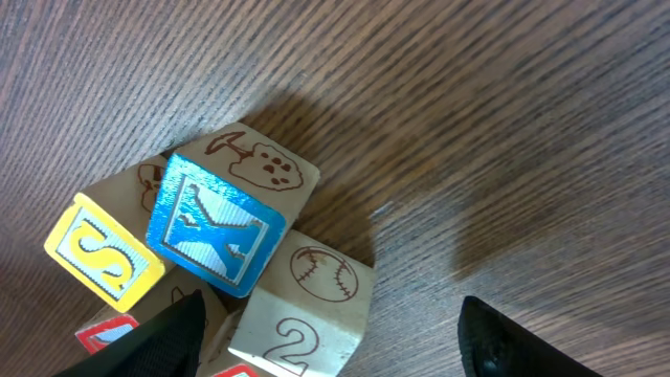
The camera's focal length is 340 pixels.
**Going by depth from the camera, is the surface at (34, 86) the nearer one relative to the surface at (226, 263)?**
no

**Is the surface at (319, 307) more distant from the camera than 55 millimetres?**
yes

**Tell me how far into the scene the surface at (192, 19) sits, measured from the camera.**
approximately 91 millimetres

**Measure the surface at (571, 293) to the surface at (319, 307), straight line.**
approximately 75 millimetres

**Could you estimate how far the surface at (571, 293) is from the camera?**
approximately 99 millimetres

**Let me know the depth of the surface at (565, 301).**
approximately 100 millimetres

